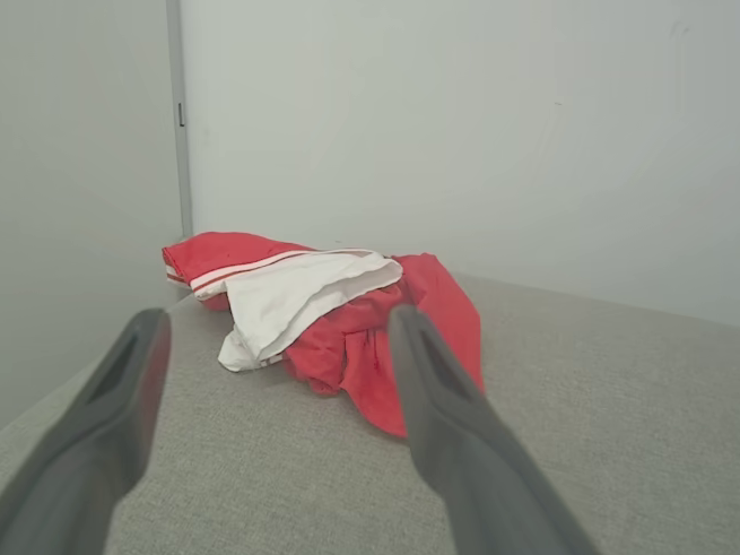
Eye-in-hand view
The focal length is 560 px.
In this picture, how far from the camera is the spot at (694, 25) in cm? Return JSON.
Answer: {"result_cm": 63.0}
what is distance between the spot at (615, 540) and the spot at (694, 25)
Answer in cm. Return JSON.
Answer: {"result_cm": 58.0}
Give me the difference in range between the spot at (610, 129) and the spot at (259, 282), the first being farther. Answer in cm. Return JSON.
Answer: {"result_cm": 30.3}
